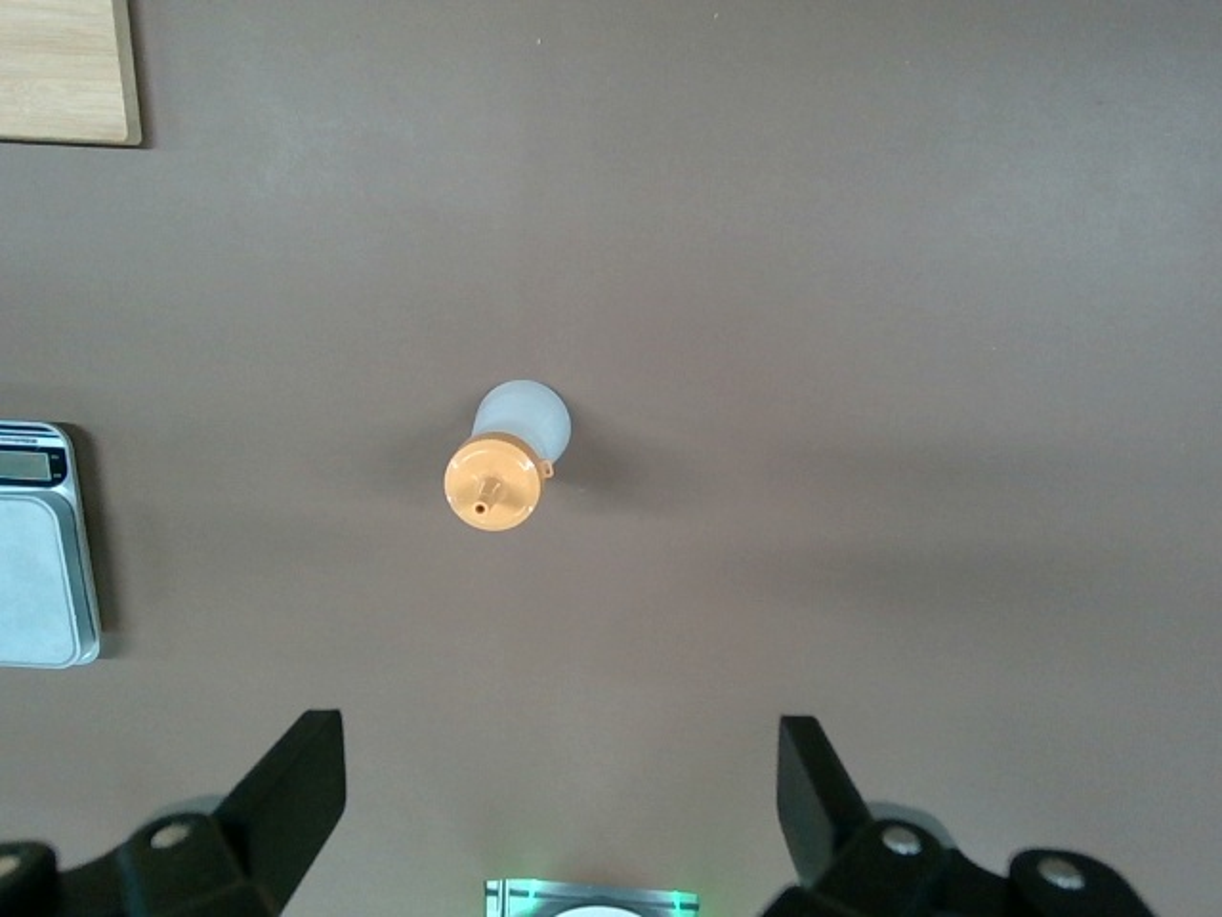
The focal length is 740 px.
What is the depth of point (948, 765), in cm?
62.3
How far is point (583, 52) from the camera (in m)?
0.49
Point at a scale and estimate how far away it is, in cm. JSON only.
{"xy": [48, 602], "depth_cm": 57.2}
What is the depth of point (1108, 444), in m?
0.55
